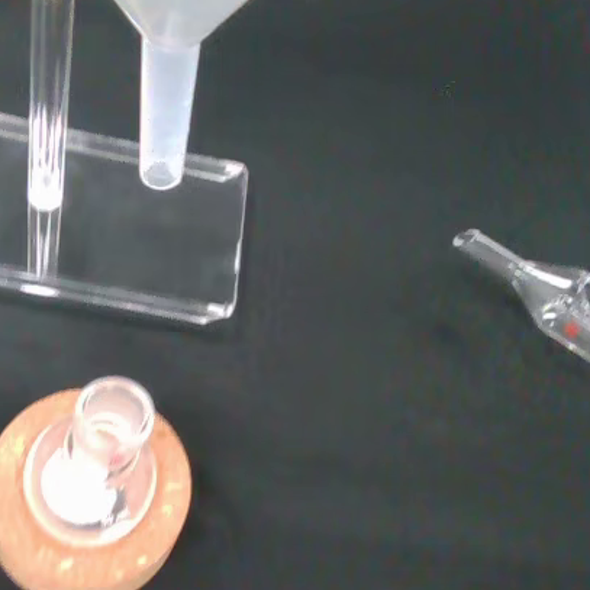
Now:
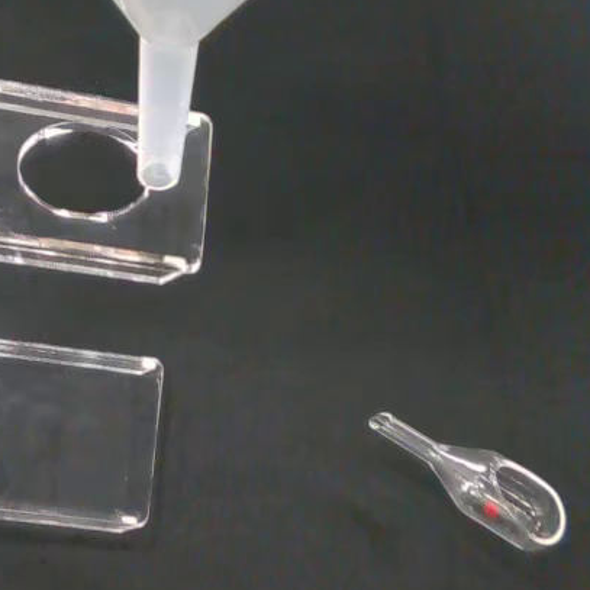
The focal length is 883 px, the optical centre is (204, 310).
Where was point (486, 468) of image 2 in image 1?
[572, 287]
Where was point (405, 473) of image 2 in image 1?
[486, 290]
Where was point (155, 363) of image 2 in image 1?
[240, 168]
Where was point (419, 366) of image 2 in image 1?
[504, 192]
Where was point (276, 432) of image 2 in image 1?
[358, 243]
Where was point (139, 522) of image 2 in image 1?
[225, 311]
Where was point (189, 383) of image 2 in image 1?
[272, 191]
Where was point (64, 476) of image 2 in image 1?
[149, 266]
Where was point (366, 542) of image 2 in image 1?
[446, 350]
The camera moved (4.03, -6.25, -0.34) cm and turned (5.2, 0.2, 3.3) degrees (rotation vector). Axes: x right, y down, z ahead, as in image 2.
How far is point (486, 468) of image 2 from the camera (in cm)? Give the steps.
Match in image 1: (572, 287)
Lens distortion: small
Without the rotation = (572, 287) rotated by (-5.2, -0.2, -3.3) degrees = (569, 346)
Parallax in y = 346 - 468 = -122 px
Pixels from centre = 346 - 310 = 36 px
Depth = (focal length * move down - pixels from centre * move ahead) / parallax = (883 * (-6.25) - 36 * (-0.34)) / (-122) = (-5518.75 - (-12.24)) / (-122) = -5506.51 / (-122) = 45.1 cm
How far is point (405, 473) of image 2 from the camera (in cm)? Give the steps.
Match in image 1: (486, 290)
Lens distortion: small
Without the rotation = (486, 290) rotated by (-5.2, -0.2, -3.3) degrees = (484, 354)
Parallax in y = 354 - 473 = -119 px
Pixels from centre = 354 - 310 = 44 px
Depth = (focal length * move down - pixels from centre * move ahead) / parallax = (883 * (-6.25) - 44 * (-0.34)) / (-119) = (-5518.75 - (-14.96)) / (-119) = -5503.79 / (-119) = 46.3 cm
